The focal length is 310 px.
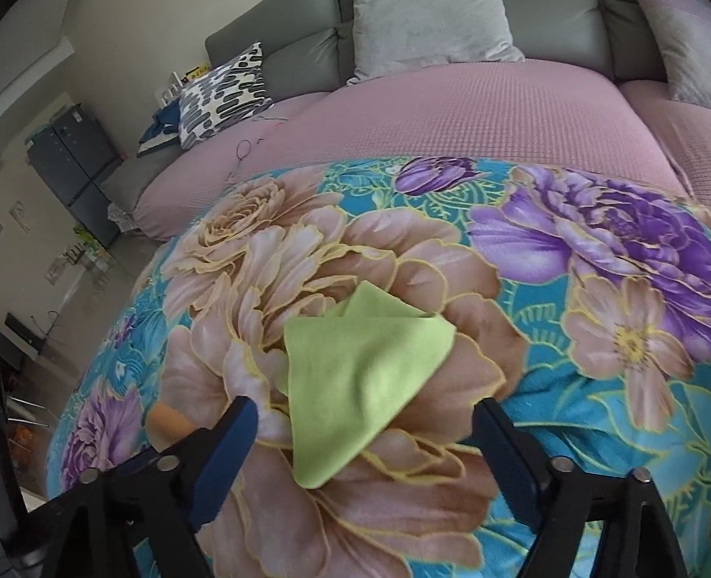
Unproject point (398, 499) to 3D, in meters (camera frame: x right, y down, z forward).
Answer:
(0.019, 0.092, 0.112)

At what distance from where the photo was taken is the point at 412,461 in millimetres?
122

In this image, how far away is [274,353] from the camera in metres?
0.193

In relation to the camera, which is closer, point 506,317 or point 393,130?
point 506,317

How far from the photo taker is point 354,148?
36.6 cm

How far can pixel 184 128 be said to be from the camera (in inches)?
36.38

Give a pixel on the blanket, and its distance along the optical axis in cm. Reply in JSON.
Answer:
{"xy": [584, 412], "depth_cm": 10.4}

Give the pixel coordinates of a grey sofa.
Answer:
(295, 43)

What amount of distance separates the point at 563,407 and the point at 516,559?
7.1cm

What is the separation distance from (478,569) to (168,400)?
236mm

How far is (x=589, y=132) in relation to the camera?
0.233 meters

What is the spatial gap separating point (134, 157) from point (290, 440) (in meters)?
1.475

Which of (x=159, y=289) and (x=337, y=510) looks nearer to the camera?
(x=337, y=510)

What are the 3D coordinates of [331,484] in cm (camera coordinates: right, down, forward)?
(-1.2, 9.4, 12.9)

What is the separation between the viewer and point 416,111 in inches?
14.62

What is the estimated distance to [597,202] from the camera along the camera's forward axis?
17.0 centimetres

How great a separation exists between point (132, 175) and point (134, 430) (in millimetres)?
1285

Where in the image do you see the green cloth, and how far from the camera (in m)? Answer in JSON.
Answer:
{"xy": [361, 376], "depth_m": 0.137}

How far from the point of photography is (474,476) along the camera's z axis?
0.352 feet

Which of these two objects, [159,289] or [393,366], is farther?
[159,289]
